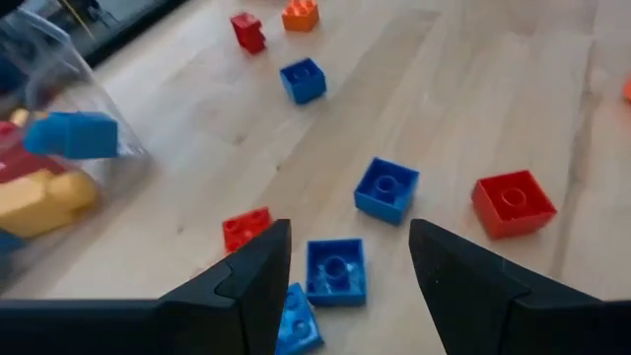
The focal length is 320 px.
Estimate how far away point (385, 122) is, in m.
0.26
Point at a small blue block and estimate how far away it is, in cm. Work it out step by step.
Location: (335, 270)
Edges: (335, 240), (335, 306)
Apparent span = 306 − 240 = 66 px
Real span ≈ 3.6 cm
Distance from the camera = focal length × real span ÷ apparent span = 320 × 3.6 ÷ 66 = 17.5 cm
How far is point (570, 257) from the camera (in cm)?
18.0
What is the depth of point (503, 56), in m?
0.29
